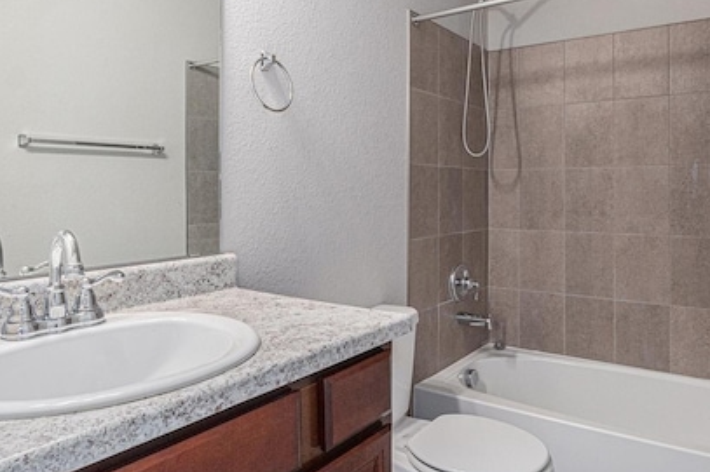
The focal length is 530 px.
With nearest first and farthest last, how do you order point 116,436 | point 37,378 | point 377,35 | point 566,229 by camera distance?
point 116,436, point 37,378, point 377,35, point 566,229

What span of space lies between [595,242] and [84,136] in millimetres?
2103

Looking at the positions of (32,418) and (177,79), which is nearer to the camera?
(32,418)

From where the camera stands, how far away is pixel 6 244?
1079 millimetres

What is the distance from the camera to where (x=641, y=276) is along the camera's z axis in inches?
90.1

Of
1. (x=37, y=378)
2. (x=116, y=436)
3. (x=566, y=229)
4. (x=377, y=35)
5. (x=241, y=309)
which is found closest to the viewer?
(x=116, y=436)

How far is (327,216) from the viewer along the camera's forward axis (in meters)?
1.75

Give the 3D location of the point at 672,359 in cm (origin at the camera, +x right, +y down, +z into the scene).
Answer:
(138, 54, 224)

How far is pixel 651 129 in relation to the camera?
2.21 meters

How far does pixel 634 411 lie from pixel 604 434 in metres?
0.63

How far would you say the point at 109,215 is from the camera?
4.01 ft

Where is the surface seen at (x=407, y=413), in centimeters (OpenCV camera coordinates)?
(20, 66, 205)

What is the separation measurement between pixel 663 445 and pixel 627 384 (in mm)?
647

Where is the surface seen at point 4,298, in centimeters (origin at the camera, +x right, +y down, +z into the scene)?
(-64, 11, 106)

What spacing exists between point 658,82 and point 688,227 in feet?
2.11

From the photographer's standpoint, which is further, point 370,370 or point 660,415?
point 660,415

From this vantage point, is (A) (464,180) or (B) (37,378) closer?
(B) (37,378)

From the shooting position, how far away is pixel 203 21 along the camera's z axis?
1352 millimetres

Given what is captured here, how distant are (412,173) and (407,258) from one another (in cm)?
35

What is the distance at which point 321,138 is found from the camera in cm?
171

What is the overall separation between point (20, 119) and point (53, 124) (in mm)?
58

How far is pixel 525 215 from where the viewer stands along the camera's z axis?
259 centimetres

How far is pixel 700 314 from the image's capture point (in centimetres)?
217
